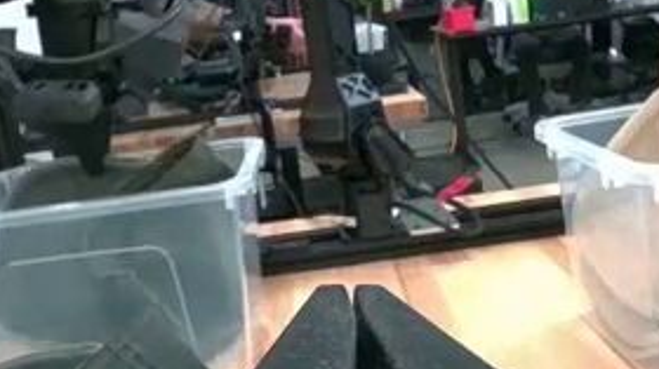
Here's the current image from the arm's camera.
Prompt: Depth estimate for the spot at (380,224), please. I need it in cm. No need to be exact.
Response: 77 centimeters

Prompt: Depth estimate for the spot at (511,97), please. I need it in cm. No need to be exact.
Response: 379 centimeters

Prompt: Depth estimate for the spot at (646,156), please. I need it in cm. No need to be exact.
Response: 54 centimeters

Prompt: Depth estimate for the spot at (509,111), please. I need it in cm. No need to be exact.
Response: 380 centimeters

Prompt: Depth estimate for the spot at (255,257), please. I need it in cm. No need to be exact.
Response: 67 centimeters

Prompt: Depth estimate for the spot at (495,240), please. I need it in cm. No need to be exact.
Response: 77 centimeters

